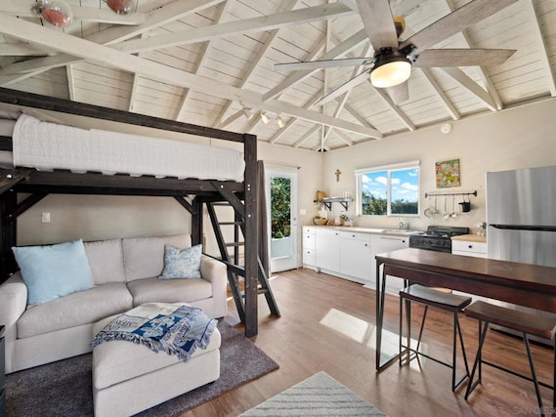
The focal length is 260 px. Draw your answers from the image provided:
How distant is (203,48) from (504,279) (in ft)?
10.9

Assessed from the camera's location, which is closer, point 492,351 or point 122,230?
point 492,351

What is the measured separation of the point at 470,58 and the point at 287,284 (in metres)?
3.69

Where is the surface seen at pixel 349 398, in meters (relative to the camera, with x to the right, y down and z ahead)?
(0.49, 1.30, 1.79)

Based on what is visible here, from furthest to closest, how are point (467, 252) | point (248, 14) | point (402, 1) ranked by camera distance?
1. point (467, 252)
2. point (248, 14)
3. point (402, 1)

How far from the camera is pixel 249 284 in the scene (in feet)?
8.94

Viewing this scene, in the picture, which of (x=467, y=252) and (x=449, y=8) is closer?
(x=449, y=8)

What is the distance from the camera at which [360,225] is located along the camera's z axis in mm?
5229

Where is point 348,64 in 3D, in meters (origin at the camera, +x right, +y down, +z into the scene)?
(0.47, -0.96, 1.74)

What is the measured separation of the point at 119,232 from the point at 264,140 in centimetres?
295

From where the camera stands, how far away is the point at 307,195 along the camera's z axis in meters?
5.69

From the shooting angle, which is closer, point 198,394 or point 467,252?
point 198,394

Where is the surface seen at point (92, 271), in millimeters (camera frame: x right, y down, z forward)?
(-2017, 677, 2782)

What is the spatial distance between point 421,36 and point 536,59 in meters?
2.43

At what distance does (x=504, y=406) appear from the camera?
1.73m

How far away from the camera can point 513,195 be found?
8.74 feet

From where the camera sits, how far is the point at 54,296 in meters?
2.31

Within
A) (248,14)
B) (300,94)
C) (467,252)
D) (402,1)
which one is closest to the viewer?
(402,1)

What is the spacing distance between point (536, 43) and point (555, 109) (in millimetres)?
984

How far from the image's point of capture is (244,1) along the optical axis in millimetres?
2517

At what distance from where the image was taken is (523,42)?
268 cm

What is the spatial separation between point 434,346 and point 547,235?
58.3 inches

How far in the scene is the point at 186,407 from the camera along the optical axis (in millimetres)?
1717
